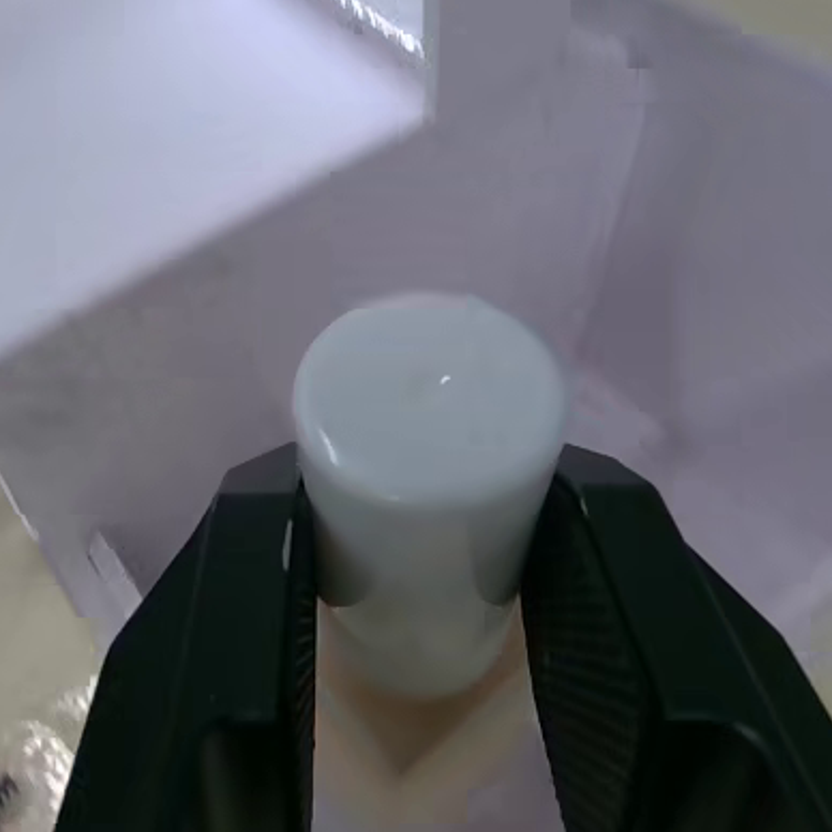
Give the depth of the white cap located at (427, 453) relative to the camera.
Answer:
I'd say 74 mm.
What gripper opening do I need for the white cap located at (427, 453)?
Answer:
Around 21 mm, I'd say.
